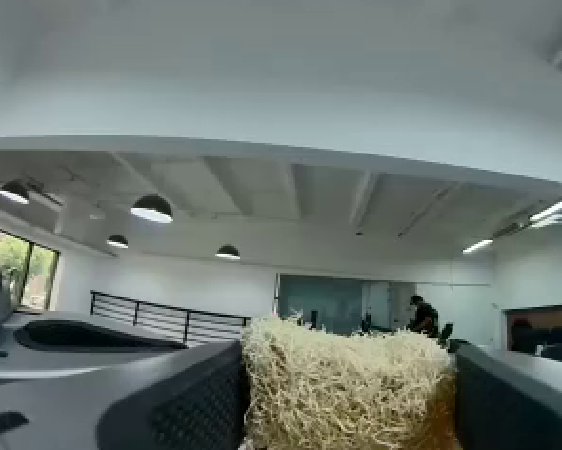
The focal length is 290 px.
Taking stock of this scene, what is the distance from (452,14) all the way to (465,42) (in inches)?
12.44

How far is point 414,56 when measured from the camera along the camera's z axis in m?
1.747

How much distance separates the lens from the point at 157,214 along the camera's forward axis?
11.555ft

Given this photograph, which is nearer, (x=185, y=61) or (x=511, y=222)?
(x=185, y=61)

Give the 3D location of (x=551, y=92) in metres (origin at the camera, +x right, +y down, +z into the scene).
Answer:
(2.166, -1.113, 1.554)

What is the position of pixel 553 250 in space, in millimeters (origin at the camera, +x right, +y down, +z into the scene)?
(5286, 600, 4062)

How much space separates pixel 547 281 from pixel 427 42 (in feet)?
17.997

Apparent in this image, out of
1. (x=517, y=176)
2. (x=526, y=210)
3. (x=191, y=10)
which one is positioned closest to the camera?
(x=517, y=176)

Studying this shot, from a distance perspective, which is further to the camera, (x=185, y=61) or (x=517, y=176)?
(x=185, y=61)

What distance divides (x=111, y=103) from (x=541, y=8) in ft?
11.287

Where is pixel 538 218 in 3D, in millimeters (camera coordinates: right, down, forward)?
(4081, -64, 3447)

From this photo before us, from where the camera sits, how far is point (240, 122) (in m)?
1.712

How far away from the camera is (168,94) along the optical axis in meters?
1.848

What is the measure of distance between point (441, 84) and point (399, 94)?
35.6 cm

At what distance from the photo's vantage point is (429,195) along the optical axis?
4863mm

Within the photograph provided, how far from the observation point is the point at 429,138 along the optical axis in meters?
1.552

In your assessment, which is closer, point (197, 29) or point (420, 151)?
point (420, 151)

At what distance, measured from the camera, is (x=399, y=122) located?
1.604 meters

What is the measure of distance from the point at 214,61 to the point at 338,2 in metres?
1.129

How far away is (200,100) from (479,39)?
2.265 metres

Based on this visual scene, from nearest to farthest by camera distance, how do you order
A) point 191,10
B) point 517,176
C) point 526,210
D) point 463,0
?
point 517,176 → point 463,0 → point 191,10 → point 526,210

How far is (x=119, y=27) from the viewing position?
2157 mm

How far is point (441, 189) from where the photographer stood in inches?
175.59
